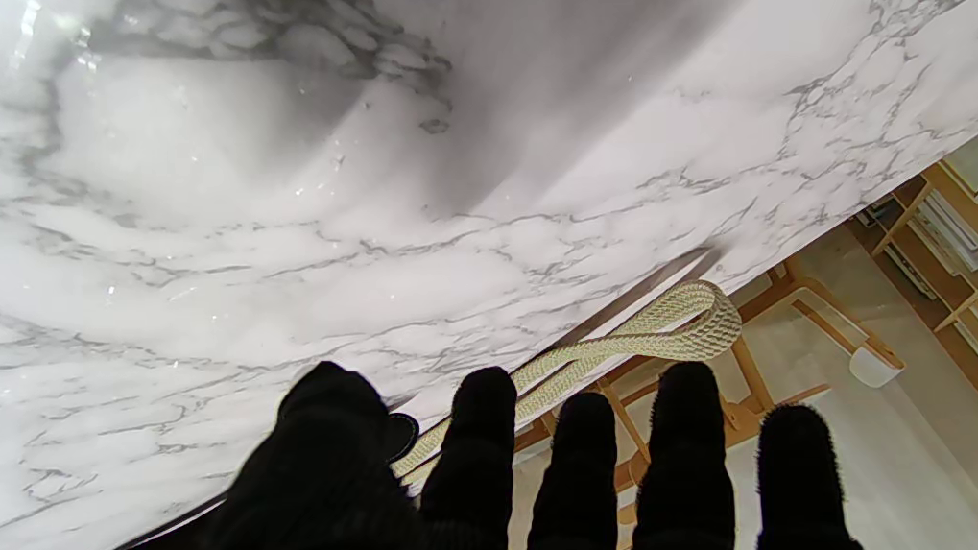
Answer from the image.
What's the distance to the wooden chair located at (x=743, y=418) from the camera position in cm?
66
